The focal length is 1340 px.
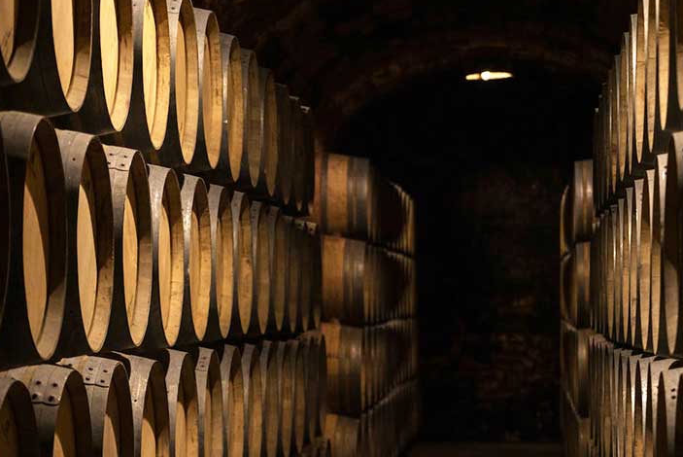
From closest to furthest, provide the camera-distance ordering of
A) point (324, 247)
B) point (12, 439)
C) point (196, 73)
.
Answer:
point (12, 439) → point (196, 73) → point (324, 247)

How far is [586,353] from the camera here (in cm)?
958

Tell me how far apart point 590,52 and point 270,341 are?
809 centimetres

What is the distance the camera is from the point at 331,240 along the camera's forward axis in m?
10.5

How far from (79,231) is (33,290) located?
17.8 inches

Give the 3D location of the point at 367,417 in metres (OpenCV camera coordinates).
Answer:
(0.22, 1.56, 11.08)

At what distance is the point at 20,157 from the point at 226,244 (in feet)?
8.37

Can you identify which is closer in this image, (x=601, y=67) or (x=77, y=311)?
(x=77, y=311)

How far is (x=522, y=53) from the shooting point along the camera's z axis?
14.8 metres

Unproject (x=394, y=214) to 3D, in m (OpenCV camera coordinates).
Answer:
(0.52, -0.14, 12.97)

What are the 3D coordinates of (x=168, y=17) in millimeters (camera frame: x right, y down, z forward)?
(-600, -729, 4649)

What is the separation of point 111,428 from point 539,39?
10.8m

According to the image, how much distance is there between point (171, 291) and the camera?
15.8ft

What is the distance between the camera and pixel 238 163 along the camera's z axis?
225 inches

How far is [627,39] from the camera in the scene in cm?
560

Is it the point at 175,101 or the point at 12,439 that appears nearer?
the point at 12,439

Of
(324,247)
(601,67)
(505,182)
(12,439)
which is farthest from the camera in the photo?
(505,182)

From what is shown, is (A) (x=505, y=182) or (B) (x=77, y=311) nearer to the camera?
(B) (x=77, y=311)

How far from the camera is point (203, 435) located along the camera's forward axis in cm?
510

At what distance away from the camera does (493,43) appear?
14.4m

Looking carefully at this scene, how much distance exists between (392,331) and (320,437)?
476cm

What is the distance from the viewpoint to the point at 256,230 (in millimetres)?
6008

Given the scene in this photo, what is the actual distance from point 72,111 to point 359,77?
11.4 m
